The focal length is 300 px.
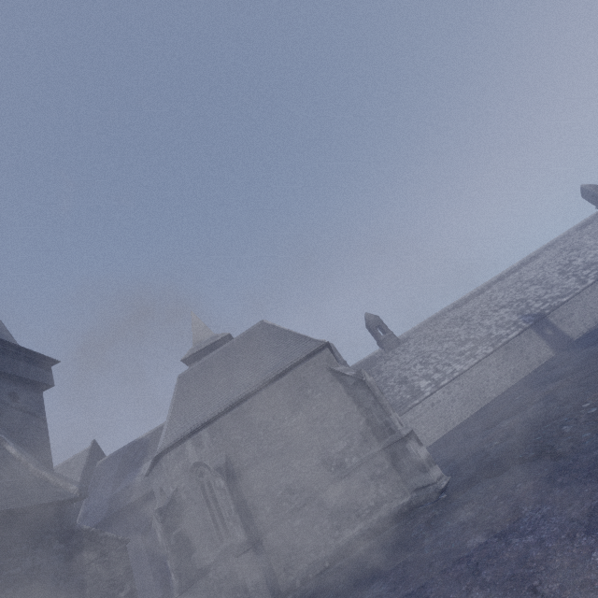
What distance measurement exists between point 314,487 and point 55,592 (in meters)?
8.92

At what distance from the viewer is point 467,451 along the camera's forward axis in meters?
14.9

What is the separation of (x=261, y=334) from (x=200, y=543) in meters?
10.4

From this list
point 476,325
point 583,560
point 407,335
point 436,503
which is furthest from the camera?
point 407,335

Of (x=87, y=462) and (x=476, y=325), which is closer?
(x=87, y=462)

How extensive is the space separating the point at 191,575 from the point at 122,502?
884 cm

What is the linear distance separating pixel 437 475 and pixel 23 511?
13.8m

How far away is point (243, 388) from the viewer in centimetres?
1561

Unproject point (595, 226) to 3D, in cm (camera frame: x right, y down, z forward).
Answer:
(3550, -867, 3578)

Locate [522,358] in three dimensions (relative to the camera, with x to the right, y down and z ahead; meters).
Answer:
(18.68, 4.95, 24.95)

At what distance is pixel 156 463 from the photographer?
15.3 metres

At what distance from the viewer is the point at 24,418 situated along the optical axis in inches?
551

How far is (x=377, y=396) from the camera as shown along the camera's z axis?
42.3ft

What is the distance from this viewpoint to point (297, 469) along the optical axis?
13352 mm

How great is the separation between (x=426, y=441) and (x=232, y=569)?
53.1 ft

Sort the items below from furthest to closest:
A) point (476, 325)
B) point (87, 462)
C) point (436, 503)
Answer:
point (476, 325) > point (87, 462) > point (436, 503)

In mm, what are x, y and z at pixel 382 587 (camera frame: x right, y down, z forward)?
(2292, 7901, 8195)

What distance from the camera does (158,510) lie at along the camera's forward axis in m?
13.2

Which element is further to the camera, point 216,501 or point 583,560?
point 216,501

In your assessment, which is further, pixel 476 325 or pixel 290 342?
pixel 476 325

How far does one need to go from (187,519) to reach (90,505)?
1060 cm

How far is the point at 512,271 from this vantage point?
35.5 meters

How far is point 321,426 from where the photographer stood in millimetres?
13781
